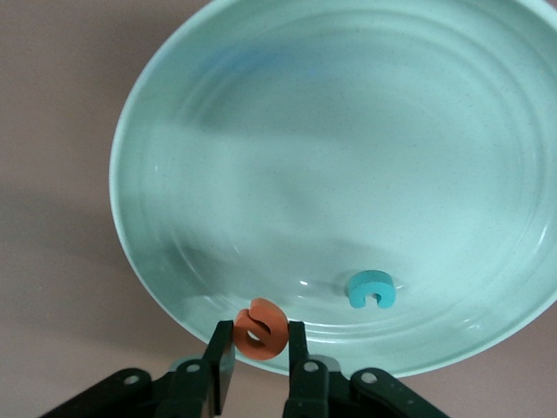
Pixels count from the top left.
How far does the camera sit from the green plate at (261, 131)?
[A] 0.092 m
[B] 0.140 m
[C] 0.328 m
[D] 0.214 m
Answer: [B]
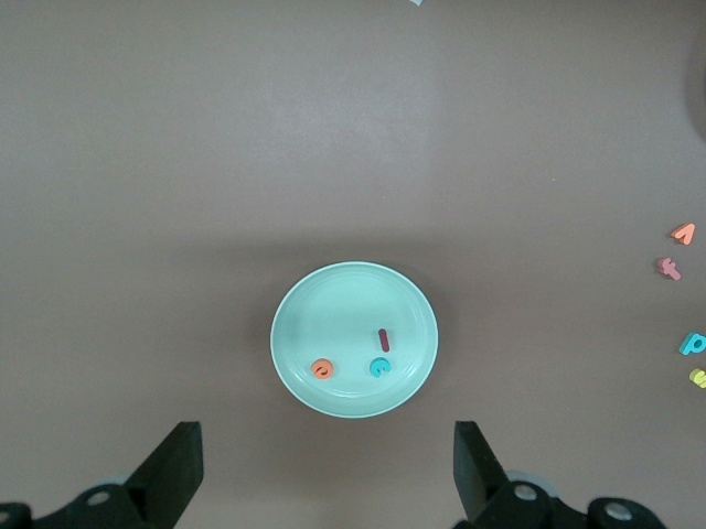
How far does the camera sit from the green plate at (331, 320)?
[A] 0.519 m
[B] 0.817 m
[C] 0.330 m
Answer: [A]
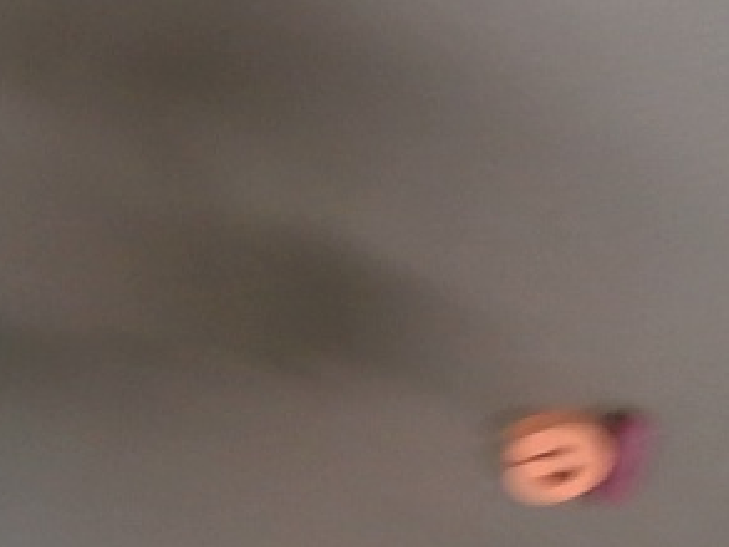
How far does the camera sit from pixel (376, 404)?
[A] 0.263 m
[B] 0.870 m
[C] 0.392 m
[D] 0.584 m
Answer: [A]
